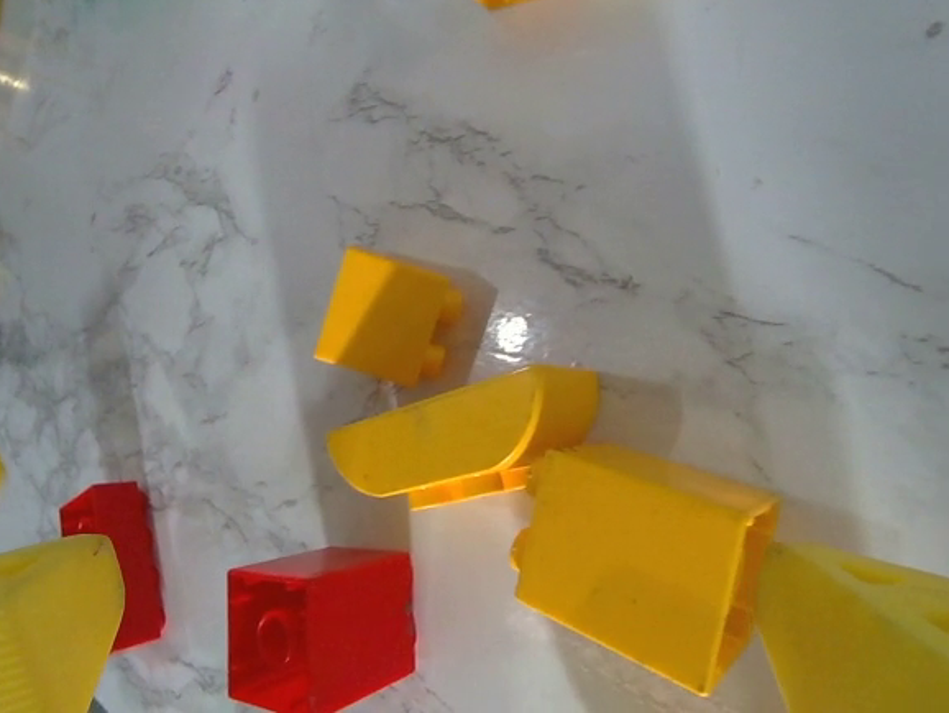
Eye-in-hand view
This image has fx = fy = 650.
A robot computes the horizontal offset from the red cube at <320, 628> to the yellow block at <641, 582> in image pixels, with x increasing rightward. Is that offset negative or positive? positive
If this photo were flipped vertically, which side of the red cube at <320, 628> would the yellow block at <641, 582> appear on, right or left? right
